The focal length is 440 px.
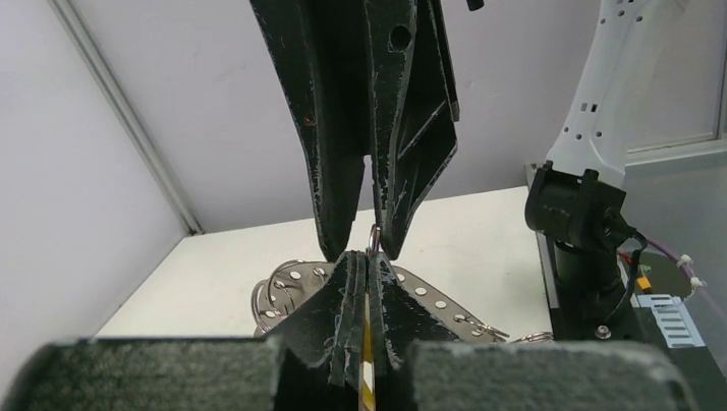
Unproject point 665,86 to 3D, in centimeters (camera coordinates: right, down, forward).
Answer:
(44.8, -17.6, 64.2)

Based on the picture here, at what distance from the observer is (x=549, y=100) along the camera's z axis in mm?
699

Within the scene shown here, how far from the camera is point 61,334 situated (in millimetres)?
667

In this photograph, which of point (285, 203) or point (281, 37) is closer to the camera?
point (281, 37)

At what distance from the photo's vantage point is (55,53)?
746mm

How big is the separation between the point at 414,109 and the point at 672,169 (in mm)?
625

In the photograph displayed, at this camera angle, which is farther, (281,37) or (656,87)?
(656,87)

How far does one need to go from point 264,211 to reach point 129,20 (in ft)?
1.374

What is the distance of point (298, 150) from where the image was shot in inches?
32.86

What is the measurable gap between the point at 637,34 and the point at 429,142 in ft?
1.044

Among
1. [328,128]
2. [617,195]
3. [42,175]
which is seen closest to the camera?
[328,128]

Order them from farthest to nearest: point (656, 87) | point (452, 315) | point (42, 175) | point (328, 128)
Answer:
1. point (42, 175)
2. point (656, 87)
3. point (452, 315)
4. point (328, 128)

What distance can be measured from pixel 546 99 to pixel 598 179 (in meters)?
0.332

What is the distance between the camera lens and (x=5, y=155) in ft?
2.122

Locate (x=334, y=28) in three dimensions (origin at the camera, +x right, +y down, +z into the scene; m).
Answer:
(-0.012, -0.071, 0.178)

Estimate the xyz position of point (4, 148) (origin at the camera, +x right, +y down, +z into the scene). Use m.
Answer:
(-0.525, -0.084, 0.648)

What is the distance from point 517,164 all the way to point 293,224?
0.416m

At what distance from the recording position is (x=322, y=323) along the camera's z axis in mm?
86

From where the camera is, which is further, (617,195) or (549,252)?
(549,252)

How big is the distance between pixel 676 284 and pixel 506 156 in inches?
13.90

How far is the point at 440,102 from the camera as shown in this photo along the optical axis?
0.639 feet

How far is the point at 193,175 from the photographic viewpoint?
91.5 cm

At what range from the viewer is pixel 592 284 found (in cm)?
46.1
